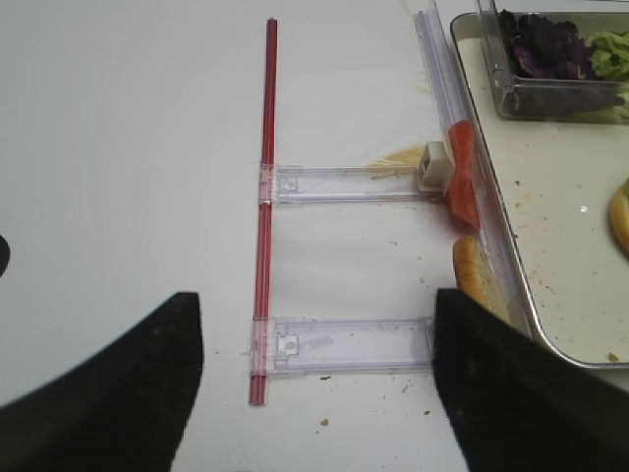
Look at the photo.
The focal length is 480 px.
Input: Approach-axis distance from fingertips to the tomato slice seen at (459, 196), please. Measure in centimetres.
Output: 23.4 centimetres.
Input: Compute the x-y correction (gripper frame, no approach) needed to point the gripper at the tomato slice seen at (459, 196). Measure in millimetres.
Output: 108 millimetres to the right; 49 millimetres down.
